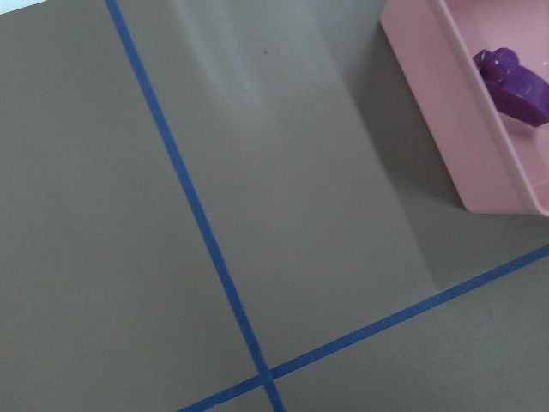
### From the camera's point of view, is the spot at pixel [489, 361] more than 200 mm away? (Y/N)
Y

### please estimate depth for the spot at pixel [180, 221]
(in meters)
Around 0.368 m.

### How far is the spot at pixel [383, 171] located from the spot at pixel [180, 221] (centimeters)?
Straight line: 20.0 cm.

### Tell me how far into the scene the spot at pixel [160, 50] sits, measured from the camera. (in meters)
That's 0.381 m.

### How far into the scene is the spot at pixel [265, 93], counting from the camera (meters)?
Depth: 0.387 m.

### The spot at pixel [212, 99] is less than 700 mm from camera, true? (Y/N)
Y

